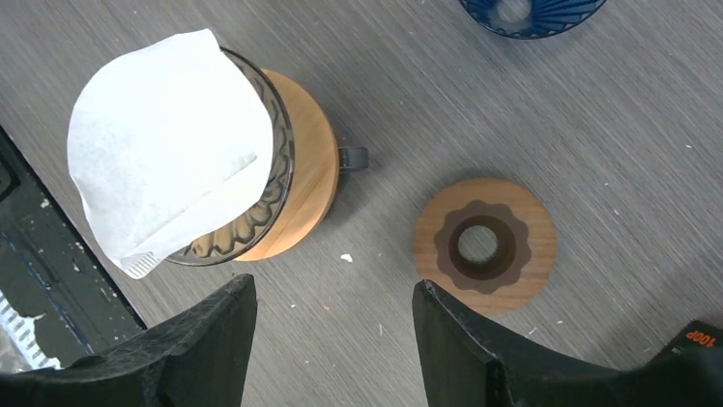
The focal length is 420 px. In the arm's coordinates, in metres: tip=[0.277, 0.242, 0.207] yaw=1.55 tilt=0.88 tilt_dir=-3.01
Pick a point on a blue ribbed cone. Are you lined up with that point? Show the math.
Blue ribbed cone: at (527, 28)
Going straight down, the gripper lands at: (382, 257)
Gap right in the image ≈ 0.092 m
Gap up in the image ≈ 0.138 m
Image right, in the arm's axes = (cos(yaw), sin(yaw)) = (cos(1.55), sin(1.55)) = (0.021, 1.000)
Image up, in the arm's axes = (-sin(yaw), cos(yaw)) = (-1.000, 0.021)
Move = gap right × image right + gap up × image up = 0.092 × (0.021, 1.000) + 0.138 × (-1.000, 0.021) = (-0.136, 0.095) m
Target = tip + move = (0.277, 0.242) + (-0.136, 0.095) = (0.141, 0.337) m
Distance to move = √((-0.136)² + 0.095²) = 0.166 m
Lined up (within 0.02 m)? 0.166 ≥ 0.02, so no
